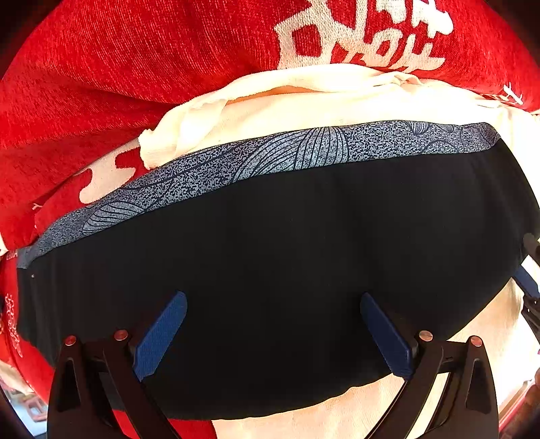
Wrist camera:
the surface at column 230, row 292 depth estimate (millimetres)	113
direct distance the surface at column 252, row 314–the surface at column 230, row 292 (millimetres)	18
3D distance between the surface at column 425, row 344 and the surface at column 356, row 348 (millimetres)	50
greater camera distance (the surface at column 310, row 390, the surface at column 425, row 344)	surface at column 310, row 390
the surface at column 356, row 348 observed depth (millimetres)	98
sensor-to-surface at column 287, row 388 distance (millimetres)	95
